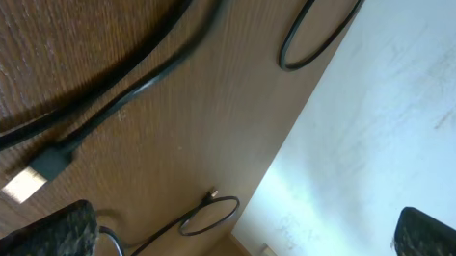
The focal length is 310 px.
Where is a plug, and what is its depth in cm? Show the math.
Position in the image: (51, 162)
Endpoints: (11, 198), (63, 150)
Apparent size = √((63 - 11)² + (198 - 150)²) = 71 px
Actual size ≈ 3.8 cm
Depth = focal length · actual size / apparent size = 310 · 3.8 / 71 = 16.6 cm
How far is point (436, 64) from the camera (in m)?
0.383
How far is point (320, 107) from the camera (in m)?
0.567
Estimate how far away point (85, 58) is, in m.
0.140
